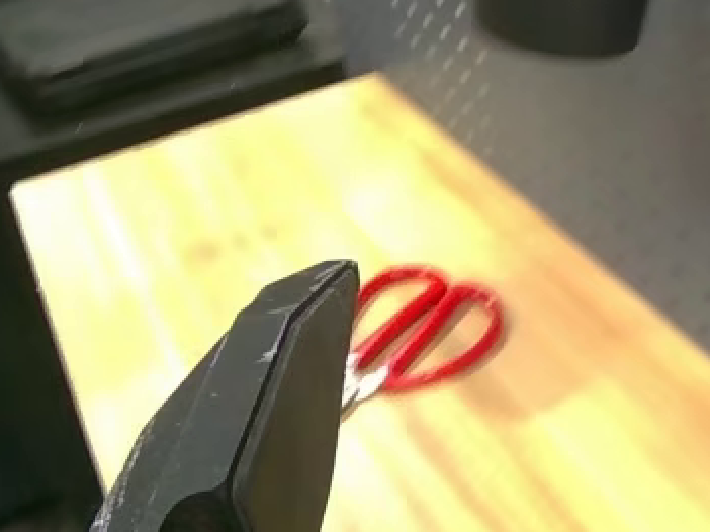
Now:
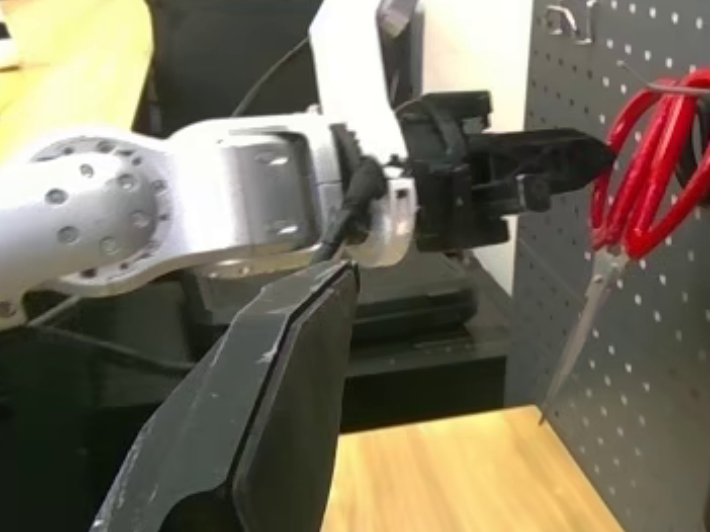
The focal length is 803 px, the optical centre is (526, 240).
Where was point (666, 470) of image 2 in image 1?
[491, 79]
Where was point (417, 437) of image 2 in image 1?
[267, 120]
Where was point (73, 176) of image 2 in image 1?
out of view
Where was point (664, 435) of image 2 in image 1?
[483, 48]
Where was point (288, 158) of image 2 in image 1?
out of view
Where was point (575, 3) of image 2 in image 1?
out of view
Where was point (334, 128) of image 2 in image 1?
out of view
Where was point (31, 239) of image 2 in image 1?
out of view
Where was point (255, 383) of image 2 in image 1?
on the gripper
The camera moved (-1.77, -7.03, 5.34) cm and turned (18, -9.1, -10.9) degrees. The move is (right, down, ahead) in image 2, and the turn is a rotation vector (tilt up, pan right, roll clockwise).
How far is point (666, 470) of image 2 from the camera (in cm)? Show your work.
Same point in image 1: (491, 79)
Lens distortion: small
Without the rotation = (491, 79) rotated by (-18, 9.1, 10.9) degrees = (626, 341)
Parallax in y = 341 - 470 = -129 px
Pixels from centre = 341 - 240 = 101 px
Depth = (focal length × move down - pixels from centre × move ahead) / parallax = (803 × (-7.03) - 101 × 5.34) / (-129) = (-5645.09 - 539.34) / (-129) = -6184.43 / (-129) = 47.9 cm
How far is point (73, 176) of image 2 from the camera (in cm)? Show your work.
Same point in image 1: out of view, so can't triangulate
Estimated depth ≈ 24.5 cm
